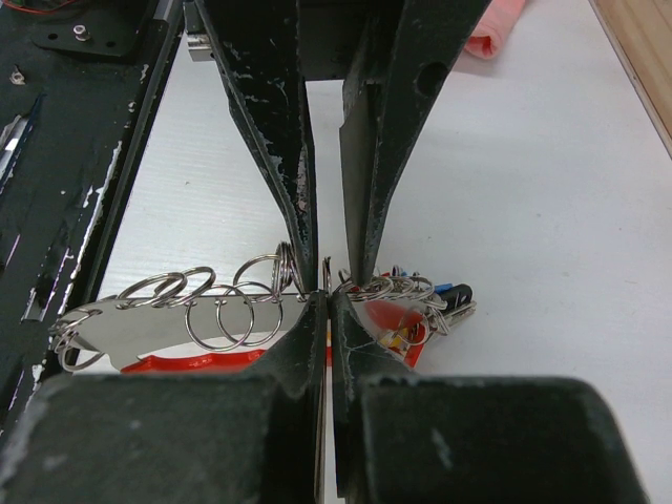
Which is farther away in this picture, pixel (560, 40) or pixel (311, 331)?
pixel (560, 40)
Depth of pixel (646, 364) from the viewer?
24.1 cm
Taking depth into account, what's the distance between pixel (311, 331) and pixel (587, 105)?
32.6 cm
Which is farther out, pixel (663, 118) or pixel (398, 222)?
pixel (663, 118)
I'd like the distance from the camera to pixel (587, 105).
31.8 cm
